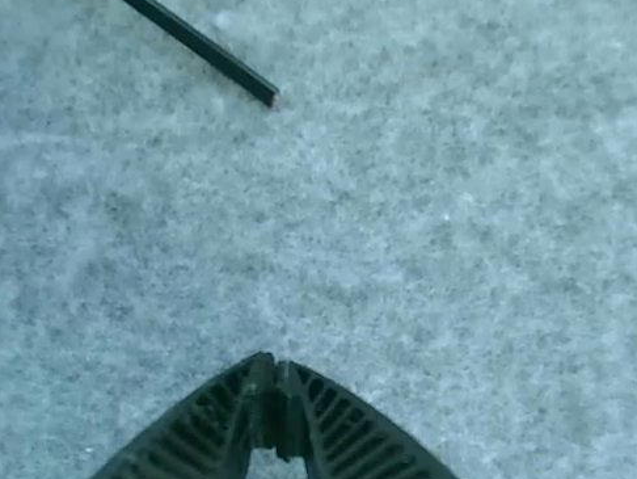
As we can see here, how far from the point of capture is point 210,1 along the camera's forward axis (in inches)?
5.86

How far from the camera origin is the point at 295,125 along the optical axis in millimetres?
143

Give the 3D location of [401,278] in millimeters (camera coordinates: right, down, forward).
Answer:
(19, 9, 135)

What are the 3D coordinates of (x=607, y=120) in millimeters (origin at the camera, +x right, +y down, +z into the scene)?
(67, -28, 138)

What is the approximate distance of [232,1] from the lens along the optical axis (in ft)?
0.49

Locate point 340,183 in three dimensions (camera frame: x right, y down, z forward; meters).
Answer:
(0.005, -0.013, 0.140)

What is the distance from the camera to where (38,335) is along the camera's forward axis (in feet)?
0.45

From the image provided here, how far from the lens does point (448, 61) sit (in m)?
0.14

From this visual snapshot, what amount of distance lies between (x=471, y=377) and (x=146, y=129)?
0.10m

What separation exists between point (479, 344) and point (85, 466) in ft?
0.30

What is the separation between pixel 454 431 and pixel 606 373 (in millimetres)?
36

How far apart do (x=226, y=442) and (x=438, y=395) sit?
5.3 centimetres

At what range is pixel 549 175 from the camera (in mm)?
137

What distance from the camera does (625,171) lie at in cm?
13.6

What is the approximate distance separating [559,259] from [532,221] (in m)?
0.01

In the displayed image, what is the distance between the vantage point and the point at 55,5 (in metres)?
0.15

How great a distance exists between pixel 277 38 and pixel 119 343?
0.08m

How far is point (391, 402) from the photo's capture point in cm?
13.1
